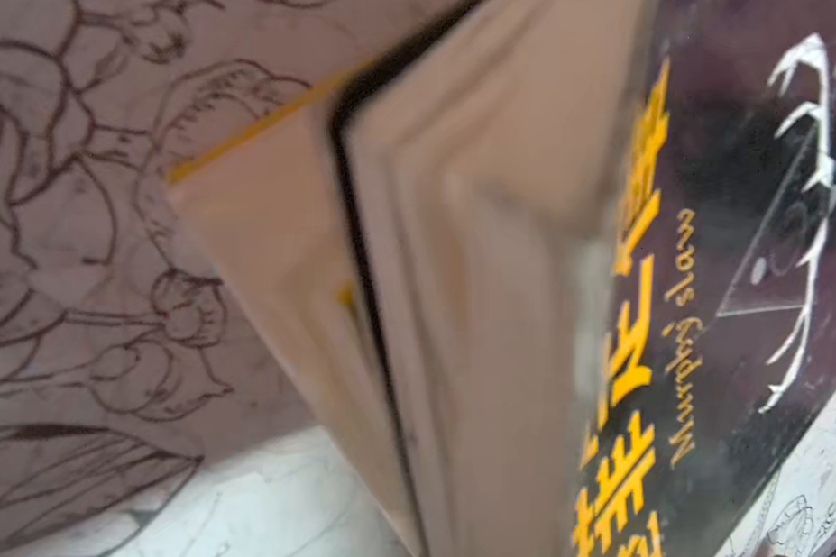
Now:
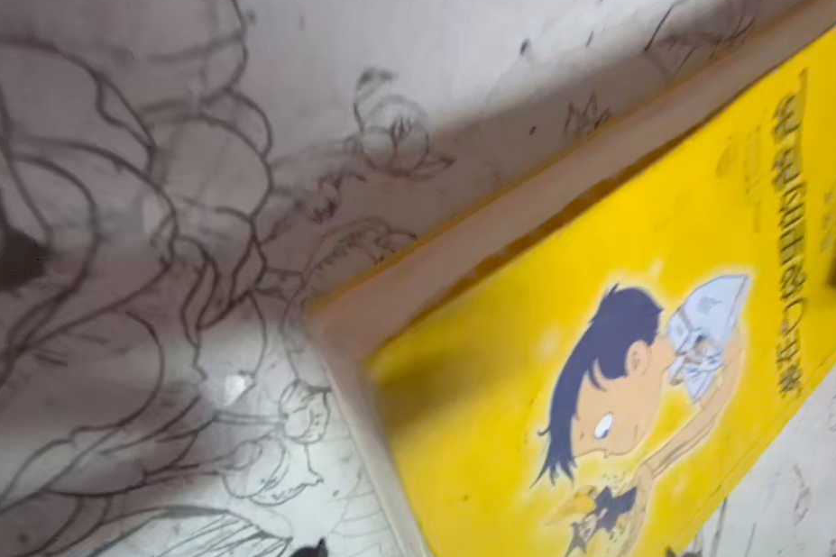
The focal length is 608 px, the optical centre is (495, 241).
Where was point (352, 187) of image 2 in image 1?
[204, 16]
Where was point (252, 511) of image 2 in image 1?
[140, 428]
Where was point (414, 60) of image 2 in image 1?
out of view
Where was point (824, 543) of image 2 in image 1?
out of view
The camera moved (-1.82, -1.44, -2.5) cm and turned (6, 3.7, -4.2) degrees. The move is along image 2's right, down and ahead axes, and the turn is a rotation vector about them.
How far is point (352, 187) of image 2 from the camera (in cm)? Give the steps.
Same point in image 1: (204, 16)
Lens distortion: small, but non-square pixels can throw off triangulation
Depth: about 10.9 cm
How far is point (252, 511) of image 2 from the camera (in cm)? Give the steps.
Same point in image 1: (140, 428)
Lens distortion: small, but non-square pixels can throw off triangulation
Depth: about 11.2 cm
